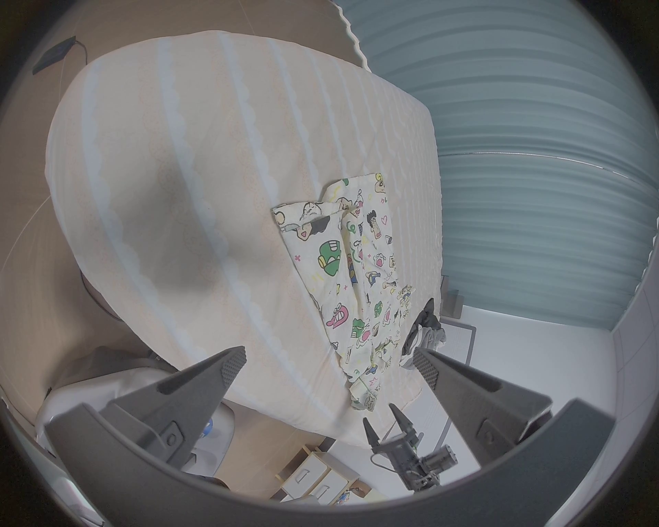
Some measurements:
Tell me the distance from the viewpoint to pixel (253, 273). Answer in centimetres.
The camera is 18.6 cm from pixel (253, 273).
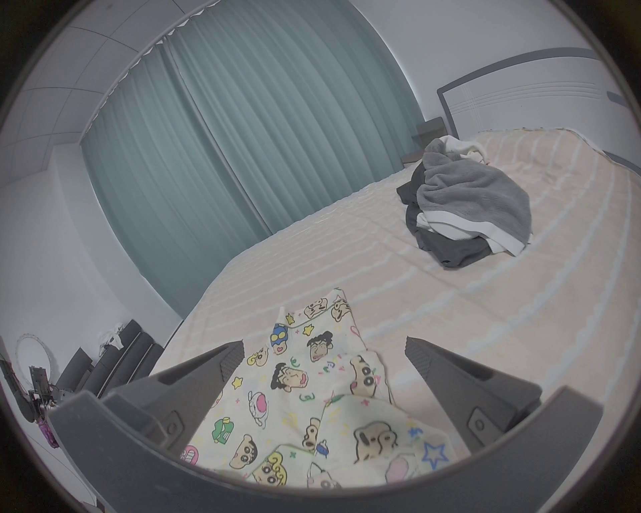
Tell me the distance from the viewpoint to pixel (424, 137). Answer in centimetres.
The camera is 118.7 cm from pixel (424, 137).
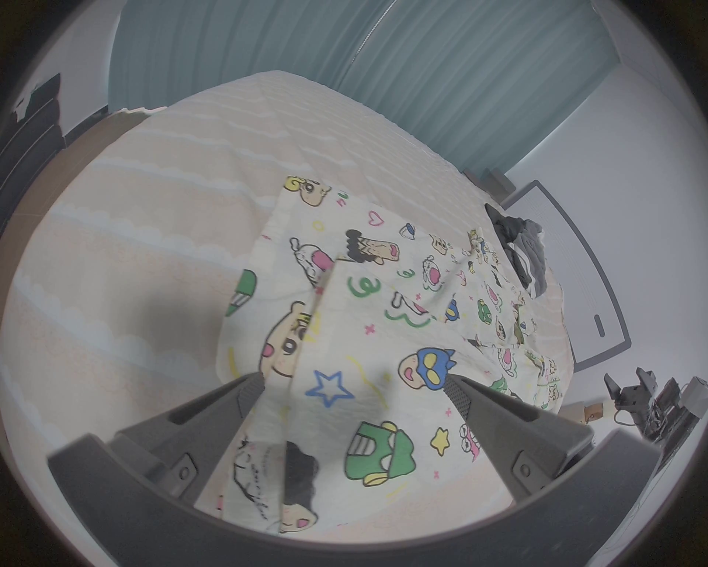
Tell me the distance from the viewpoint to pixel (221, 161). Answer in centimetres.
The camera is 15.9 cm from pixel (221, 161).
